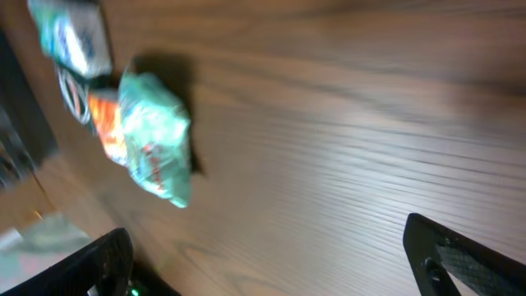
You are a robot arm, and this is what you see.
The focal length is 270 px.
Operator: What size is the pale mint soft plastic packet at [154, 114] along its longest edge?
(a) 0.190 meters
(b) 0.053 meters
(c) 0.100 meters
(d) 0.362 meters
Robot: (c)
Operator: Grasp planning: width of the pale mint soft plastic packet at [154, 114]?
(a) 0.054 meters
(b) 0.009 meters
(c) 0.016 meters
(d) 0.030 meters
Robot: (a)
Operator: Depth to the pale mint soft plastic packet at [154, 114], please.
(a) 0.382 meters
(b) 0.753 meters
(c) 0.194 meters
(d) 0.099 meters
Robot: (c)
